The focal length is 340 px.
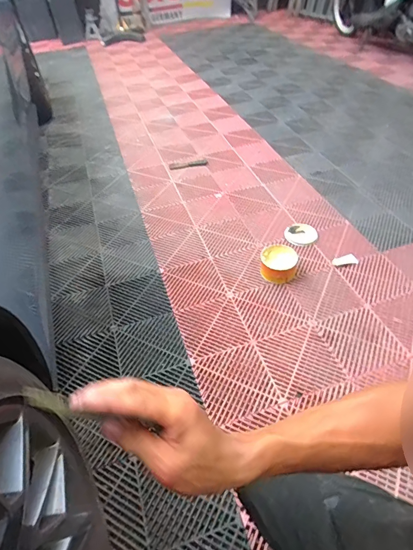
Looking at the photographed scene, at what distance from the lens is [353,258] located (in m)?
1.232

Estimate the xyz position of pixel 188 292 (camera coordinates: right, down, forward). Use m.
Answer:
(-0.061, 0.059, 1.176)

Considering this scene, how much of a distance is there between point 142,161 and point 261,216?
870 mm

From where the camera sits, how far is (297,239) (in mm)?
1347

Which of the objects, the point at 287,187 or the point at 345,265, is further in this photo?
the point at 287,187

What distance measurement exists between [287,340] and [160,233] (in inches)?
27.77

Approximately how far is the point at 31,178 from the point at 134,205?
1.557 ft

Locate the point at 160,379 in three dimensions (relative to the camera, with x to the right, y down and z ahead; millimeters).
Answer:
(-130, 293, 955)

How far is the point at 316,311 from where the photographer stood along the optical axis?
1.097 meters

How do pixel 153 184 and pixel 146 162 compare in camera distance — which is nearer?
pixel 153 184

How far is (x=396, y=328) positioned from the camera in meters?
1.036

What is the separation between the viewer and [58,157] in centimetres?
208.6

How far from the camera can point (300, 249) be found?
1.305 meters

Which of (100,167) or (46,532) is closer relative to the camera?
(46,532)

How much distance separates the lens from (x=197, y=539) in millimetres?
705

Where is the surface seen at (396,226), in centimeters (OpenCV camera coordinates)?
(76.7, -19.6, 137.4)

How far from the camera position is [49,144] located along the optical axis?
2218mm

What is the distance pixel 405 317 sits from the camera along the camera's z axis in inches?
41.86

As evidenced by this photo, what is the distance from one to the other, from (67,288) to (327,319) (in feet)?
2.967

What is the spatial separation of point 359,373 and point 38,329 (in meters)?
0.860

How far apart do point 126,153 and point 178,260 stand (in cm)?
109.5

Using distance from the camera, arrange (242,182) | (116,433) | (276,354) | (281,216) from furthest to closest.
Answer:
1. (242,182)
2. (281,216)
3. (276,354)
4. (116,433)

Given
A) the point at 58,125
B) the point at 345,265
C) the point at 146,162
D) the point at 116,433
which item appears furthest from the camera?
the point at 58,125
